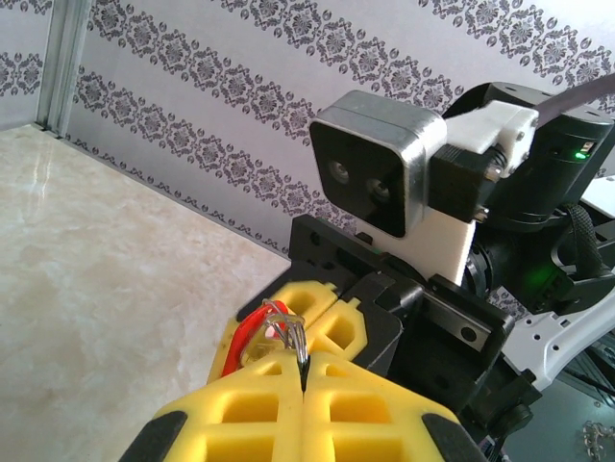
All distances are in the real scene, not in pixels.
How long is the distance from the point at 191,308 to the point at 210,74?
1.333 ft

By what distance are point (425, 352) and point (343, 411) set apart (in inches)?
3.59

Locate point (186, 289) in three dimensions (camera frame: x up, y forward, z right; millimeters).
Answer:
(-71, 490, -148)

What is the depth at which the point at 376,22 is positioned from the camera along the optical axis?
57.5cm

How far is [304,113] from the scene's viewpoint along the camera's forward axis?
648mm

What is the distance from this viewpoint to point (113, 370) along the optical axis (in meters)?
0.355

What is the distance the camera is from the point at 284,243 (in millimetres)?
756

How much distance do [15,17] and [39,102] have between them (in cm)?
15.2

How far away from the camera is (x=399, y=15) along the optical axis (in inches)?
22.32

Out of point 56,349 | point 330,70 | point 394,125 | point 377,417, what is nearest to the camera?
point 377,417

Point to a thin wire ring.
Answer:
[293, 332]

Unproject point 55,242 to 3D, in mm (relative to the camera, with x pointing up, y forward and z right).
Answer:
(-9, 451, -296)

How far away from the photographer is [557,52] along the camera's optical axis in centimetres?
55.6

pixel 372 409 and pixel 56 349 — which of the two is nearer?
pixel 372 409

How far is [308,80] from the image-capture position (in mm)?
625

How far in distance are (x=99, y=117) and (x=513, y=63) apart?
71.9 centimetres

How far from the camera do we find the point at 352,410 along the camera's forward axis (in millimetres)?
73

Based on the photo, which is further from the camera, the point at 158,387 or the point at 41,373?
the point at 158,387
